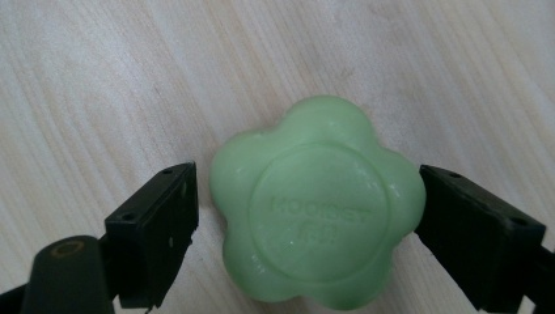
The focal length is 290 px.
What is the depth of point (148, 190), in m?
0.073
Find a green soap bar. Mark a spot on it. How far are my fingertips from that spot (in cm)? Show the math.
Where the fingertips would meet: at (299, 173), depth ≈ 11.2 cm
Green soap bar: at (318, 194), depth ≈ 7.7 cm
Ahead = object depth - fingertip depth = 7.7 - 11.2 = -3.5 cm
Right of the fingertips ≈ 0.2 cm
Down from the fingertips ≈ 0.4 cm
Straight-line distance = sqrt(ahead^2 + right^2 + down^2) = sqrt((-3.5)^2 + 0.2^2 + 0.4^2) = 3.5 cm
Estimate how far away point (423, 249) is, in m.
0.117
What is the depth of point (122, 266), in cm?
6.3
